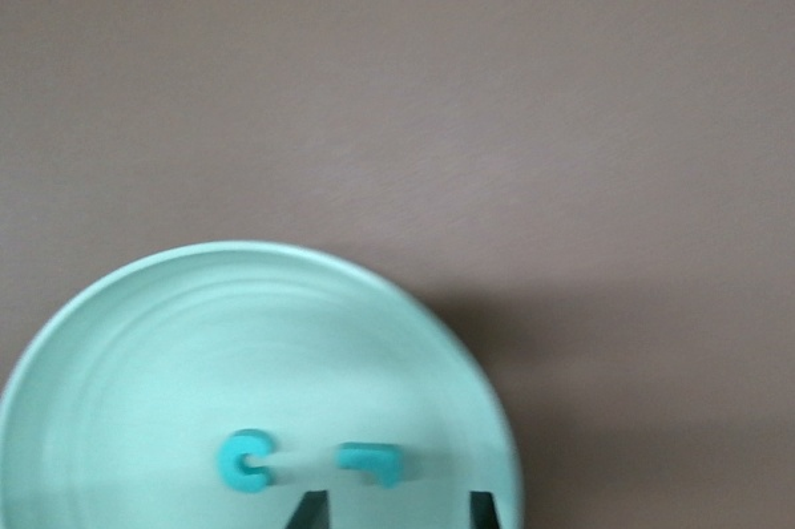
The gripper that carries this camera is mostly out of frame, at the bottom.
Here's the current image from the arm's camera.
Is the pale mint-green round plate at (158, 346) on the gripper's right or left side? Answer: Left
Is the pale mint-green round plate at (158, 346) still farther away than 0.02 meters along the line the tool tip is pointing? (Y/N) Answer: Y
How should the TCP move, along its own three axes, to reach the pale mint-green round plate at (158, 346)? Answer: 0.094 meters to the left / 0.051 meters up / 0.038 meters forward
